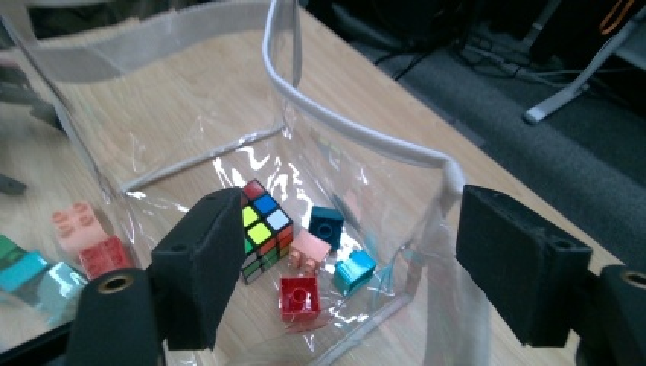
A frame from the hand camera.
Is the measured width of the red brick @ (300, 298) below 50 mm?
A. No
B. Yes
B
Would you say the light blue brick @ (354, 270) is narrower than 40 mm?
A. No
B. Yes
B
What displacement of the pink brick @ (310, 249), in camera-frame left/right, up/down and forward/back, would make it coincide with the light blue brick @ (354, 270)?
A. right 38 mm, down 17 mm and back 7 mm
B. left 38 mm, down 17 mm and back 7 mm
A
